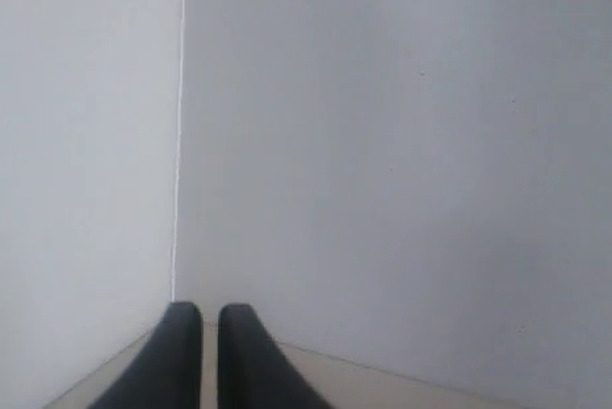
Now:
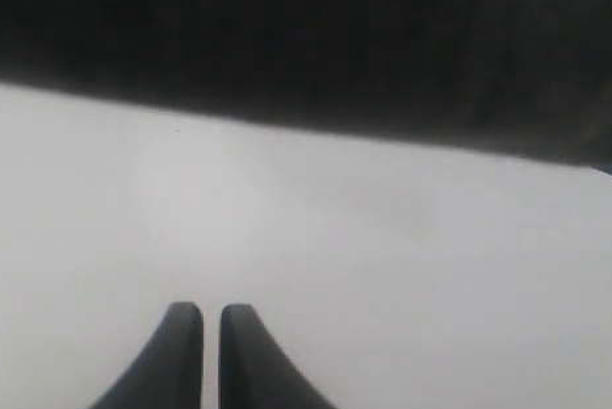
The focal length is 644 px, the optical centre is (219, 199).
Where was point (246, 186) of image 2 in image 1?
[487, 144]
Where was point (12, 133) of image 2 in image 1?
[252, 55]
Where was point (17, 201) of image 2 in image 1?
[244, 123]
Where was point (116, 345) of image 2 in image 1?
[313, 280]
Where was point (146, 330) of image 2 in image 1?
[346, 272]
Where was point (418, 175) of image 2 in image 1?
out of view
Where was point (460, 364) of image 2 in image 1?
out of view
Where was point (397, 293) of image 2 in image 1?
out of view
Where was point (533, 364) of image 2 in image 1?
out of view
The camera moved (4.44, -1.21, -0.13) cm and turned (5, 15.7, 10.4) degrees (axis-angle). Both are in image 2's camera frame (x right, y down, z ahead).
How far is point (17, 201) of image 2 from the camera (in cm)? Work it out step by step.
Match in image 1: (244, 123)
Lens distortion: small
Corrected for the turn = (244, 123) rotated by (-5, -15.7, -10.4) degrees = (56, 191)
Shift in x = 56 - 17 = 39 px
Pixels from centre = 56 - 219 = -163 px
Depth = (focal length * move right - pixels from centre * move ahead) / shift = (644 * 4.44 - (-163) * (-0.13)) / 39 = (2859.36 - 21.19) / 39 = 2838.17 / 39 = 72.8 cm
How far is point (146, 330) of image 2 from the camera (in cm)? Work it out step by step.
Match in image 1: (346, 272)
Lens distortion: small
Corrected for the turn = (346, 272) rotated by (-5, -15.7, -10.4) degrees = (185, 320)
Shift in x = 185 - 146 = 39 px
Pixels from centre = 185 - 219 = -34 px
Depth = (focal length * move right - pixels from centre * move ahead) / shift = (644 * 4.44 - (-34) * (-0.13)) / 39 = (2859.36 - 4.42) / 39 = 2854.94 / 39 = 73.2 cm
